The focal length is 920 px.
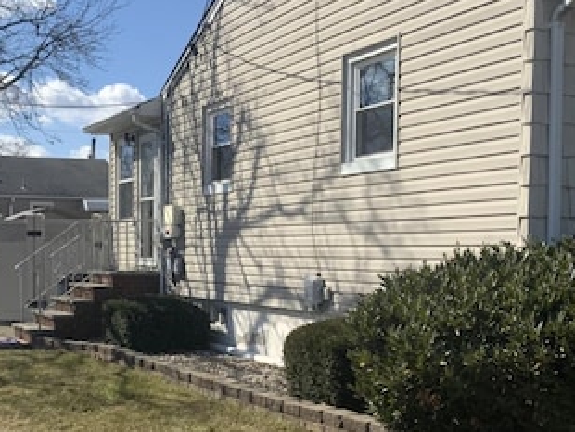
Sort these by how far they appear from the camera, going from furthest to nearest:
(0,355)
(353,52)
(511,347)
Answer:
(0,355) → (353,52) → (511,347)

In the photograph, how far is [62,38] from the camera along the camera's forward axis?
49.9 feet

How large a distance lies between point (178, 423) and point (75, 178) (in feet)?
137

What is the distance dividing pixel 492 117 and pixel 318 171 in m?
2.69

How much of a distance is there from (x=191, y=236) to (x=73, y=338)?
7.30 feet

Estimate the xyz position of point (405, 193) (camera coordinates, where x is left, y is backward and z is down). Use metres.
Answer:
(-1.08, -8.69, -0.20)

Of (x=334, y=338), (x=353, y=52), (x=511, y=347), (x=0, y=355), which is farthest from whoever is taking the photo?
(x=0, y=355)

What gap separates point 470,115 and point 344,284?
2388 millimetres

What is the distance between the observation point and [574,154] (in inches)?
293

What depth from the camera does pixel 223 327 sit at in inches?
468

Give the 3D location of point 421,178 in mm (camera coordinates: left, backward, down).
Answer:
(-1207, -8488, -326)

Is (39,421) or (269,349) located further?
(269,349)

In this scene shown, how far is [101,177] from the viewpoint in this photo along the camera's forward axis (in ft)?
161

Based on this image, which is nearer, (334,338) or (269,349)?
(334,338)

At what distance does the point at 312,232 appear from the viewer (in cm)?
1002

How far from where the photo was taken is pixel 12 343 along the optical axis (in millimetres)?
13039

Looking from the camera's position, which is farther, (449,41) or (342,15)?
(342,15)

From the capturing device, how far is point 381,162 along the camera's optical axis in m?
9.10

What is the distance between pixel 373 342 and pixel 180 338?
524 cm

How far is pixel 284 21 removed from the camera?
1076 cm

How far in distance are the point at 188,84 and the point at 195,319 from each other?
344 centimetres

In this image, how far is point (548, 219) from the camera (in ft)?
23.9

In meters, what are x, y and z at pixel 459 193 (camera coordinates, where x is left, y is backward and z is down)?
(-1.46, -8.03, -0.18)
